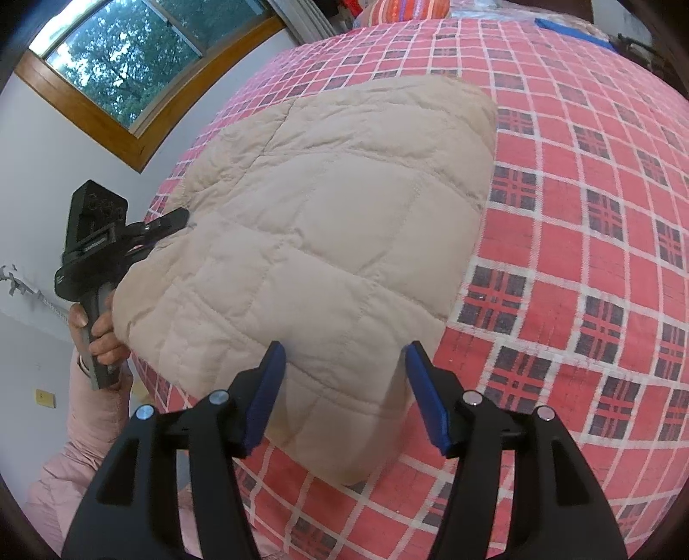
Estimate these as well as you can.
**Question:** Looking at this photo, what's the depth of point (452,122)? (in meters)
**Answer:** It's about 0.159 meters away.

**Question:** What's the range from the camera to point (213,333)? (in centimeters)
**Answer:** Estimated at 16.1 centimeters.

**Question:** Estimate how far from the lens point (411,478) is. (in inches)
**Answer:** It's about 5.3 inches away.

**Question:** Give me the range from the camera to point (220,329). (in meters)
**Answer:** It's about 0.160 meters away.

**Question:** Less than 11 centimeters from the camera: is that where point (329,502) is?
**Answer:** no

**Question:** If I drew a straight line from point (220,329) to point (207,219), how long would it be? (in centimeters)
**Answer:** Approximately 10.5 centimeters.

